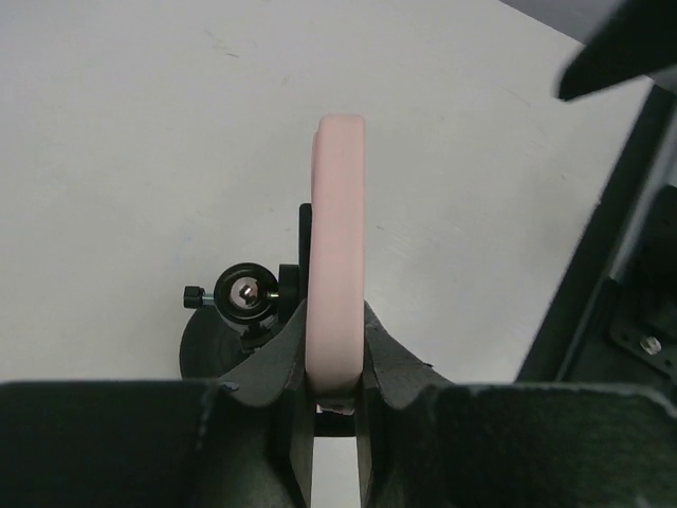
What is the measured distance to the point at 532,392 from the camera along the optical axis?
0.112ft

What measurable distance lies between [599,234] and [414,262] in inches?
7.88

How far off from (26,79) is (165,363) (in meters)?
0.325

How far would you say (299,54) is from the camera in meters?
0.460

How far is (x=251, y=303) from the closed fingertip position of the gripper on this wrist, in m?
0.046

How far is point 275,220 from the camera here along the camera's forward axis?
0.381m

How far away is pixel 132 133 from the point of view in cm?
39.9

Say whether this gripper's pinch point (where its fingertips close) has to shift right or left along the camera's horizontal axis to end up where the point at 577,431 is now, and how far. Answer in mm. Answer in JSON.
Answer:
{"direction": "right", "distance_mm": 20}

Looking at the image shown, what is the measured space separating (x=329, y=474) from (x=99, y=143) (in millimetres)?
360

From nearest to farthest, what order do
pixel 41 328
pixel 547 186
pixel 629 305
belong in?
pixel 41 328 < pixel 629 305 < pixel 547 186

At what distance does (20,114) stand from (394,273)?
1.267ft

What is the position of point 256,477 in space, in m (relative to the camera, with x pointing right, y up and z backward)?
(-0.011, -0.029, -0.056)

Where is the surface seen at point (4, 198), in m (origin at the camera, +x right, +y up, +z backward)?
(-0.295, 0.055, -0.361)

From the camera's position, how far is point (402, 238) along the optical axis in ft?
1.271

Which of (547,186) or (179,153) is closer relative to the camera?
(179,153)

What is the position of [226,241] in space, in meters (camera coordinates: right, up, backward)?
(-0.101, 0.017, -0.368)

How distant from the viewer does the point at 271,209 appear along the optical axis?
38.5 cm

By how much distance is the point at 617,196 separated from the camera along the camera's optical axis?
43.7 cm

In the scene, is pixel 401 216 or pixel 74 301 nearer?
pixel 74 301

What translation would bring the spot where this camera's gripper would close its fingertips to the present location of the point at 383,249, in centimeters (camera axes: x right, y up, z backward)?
(4.1, 2.8, -23.2)

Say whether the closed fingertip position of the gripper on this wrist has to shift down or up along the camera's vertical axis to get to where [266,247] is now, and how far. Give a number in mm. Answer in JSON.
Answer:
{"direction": "up", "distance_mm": 29}

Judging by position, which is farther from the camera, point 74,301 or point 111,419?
point 74,301

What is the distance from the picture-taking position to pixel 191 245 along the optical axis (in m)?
0.363

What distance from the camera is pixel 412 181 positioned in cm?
41.3

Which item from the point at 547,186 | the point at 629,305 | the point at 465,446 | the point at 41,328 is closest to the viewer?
the point at 465,446

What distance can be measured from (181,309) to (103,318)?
0.061 meters

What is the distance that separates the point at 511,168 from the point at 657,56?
0.297 meters
